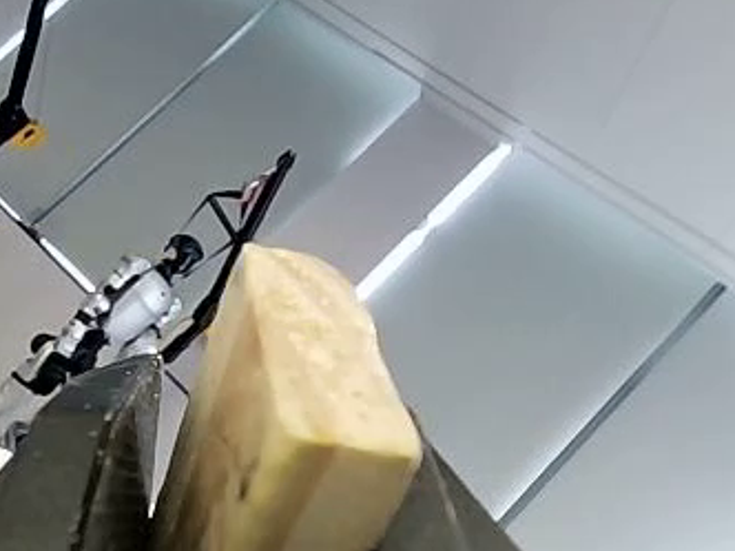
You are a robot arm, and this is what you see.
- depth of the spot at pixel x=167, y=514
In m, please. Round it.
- 0.08 m
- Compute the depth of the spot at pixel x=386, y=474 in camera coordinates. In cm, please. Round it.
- 6 cm
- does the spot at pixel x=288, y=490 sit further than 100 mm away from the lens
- nope
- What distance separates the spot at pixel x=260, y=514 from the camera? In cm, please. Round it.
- 6 cm
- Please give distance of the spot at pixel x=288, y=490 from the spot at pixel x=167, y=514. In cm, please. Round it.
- 3 cm
